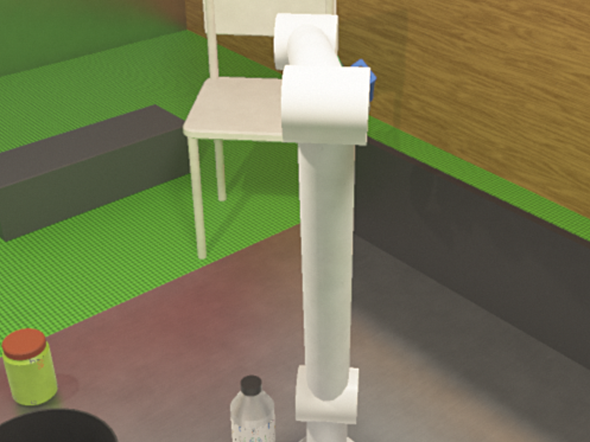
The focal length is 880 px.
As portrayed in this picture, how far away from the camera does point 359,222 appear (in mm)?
1801

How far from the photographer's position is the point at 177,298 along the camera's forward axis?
5.381 ft

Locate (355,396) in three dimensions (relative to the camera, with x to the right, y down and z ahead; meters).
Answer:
(0.080, 0.231, 1.152)

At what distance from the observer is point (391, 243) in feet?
5.722

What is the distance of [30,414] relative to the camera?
1217 mm

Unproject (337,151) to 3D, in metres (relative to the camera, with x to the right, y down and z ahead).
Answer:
(0.042, -0.069, 0.875)

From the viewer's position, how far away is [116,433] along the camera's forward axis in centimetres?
134.1

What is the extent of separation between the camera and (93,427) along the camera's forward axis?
1221 millimetres

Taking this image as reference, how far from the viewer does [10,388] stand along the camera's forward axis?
1432 millimetres

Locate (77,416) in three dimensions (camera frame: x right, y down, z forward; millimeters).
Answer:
(-302, 272, 1223)

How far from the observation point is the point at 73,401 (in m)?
1.404

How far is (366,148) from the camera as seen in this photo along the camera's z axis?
1705 millimetres
